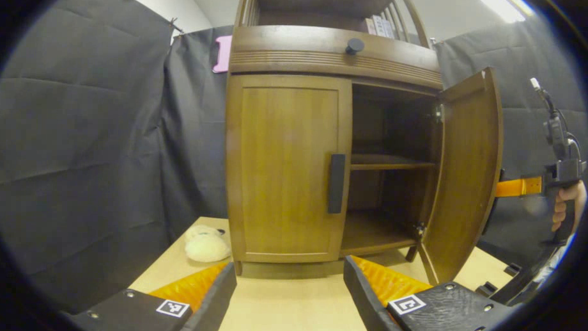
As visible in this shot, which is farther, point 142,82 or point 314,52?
point 142,82

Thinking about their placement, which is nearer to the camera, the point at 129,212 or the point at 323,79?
the point at 323,79

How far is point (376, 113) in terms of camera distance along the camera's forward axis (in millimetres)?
807

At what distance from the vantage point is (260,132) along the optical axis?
0.426 m

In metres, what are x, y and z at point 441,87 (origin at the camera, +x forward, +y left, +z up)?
(0.418, -0.417, 0.237)

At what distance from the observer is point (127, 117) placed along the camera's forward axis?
76.2 cm

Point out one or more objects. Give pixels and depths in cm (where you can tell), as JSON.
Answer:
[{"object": "dark vertical handle", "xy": [336, 183], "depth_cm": 42.7}, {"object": "wooden shoe cabinet", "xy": [320, 56], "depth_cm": 40.2}, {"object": "round knob", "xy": [354, 45], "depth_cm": 37.3}, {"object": "light wooden table", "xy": [282, 321]}]

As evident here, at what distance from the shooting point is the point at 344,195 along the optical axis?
0.451 meters

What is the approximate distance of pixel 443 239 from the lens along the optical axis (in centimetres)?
41.9

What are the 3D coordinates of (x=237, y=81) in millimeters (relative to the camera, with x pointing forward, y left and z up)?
(403, 123, 209)

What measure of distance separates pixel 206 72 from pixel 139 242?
1.166m

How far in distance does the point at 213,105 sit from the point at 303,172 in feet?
2.787

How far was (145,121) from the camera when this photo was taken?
0.903 metres

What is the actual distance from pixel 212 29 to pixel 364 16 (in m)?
0.957

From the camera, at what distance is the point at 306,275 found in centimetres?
54.3

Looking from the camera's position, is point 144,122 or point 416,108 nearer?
point 416,108

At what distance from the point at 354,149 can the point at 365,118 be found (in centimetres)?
16.1

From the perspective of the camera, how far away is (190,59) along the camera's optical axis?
1002mm
